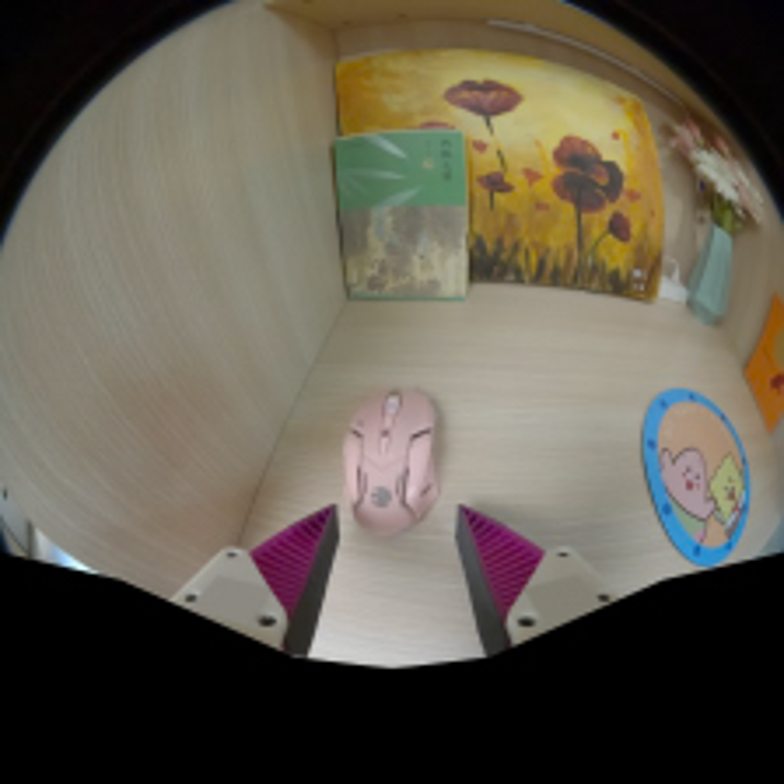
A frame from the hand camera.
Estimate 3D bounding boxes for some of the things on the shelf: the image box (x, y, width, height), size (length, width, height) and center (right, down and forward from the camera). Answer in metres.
- pink computer mouse: [343, 392, 95, 144]; [0.107, 0.064, 0.038]; [0.000, 0.050, 0.219] m

